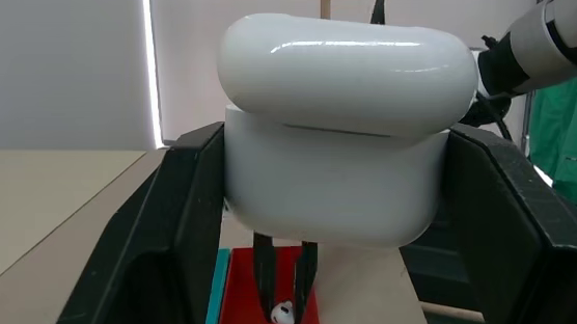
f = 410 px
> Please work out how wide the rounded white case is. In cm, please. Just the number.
5.0
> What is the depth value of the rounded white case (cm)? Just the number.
9.0
